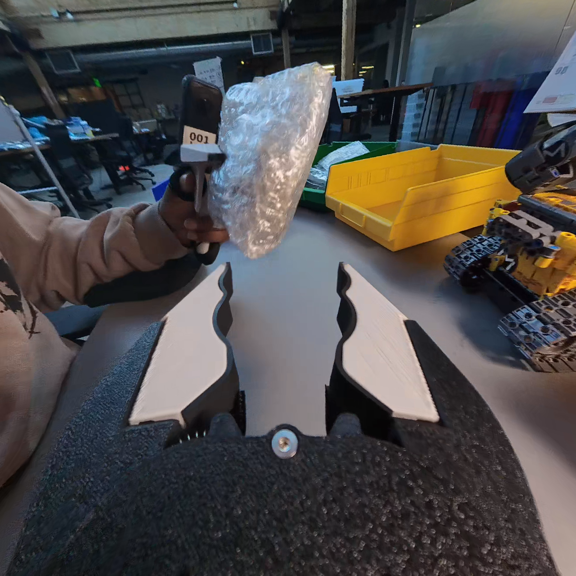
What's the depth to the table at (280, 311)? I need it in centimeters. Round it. 30 centimeters.
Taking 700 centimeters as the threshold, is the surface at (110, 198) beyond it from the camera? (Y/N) N.
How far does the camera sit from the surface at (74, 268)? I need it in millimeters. 341 millimeters.
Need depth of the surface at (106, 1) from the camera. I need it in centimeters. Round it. 472 centimeters.
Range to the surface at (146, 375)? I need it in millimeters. 70 millimeters.
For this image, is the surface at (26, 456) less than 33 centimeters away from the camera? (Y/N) Y.
